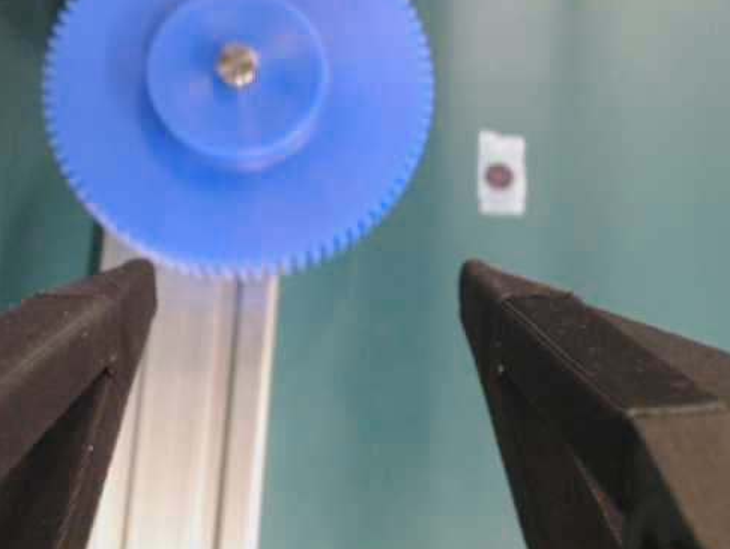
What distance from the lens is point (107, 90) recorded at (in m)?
0.29

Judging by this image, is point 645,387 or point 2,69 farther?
point 2,69

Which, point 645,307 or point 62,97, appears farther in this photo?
point 645,307

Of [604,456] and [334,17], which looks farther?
[334,17]

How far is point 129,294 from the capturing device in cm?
14.4

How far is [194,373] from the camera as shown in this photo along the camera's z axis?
336 millimetres

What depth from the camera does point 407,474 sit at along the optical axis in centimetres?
34.3

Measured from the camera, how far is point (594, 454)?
11.4cm

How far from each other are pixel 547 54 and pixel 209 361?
0.18 m

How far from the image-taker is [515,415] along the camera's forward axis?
14.3 centimetres

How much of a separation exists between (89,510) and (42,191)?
9.79 inches

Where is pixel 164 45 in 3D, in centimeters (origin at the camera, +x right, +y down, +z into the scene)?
(-6.2, -7.0, 29.0)

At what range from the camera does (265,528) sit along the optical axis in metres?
0.34

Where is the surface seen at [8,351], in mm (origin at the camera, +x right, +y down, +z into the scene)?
(-41, 9, 110)

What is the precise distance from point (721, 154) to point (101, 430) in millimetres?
309

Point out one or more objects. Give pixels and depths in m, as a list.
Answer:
- small gear (239, 87): 0.288 m
- bar (185, 403): 0.334 m

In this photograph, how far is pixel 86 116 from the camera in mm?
294

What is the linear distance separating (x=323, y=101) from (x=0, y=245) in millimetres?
142
